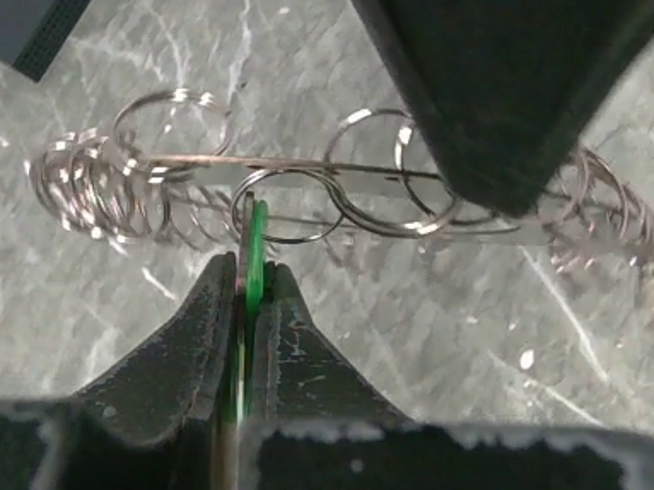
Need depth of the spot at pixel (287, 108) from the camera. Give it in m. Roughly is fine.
0.39 m
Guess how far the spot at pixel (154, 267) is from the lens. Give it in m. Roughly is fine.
0.39 m
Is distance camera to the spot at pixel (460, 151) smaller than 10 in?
yep
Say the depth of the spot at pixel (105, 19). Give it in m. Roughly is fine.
0.44 m
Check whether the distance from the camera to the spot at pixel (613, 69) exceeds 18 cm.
nope
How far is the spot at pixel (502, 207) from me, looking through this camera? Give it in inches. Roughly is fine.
4 in
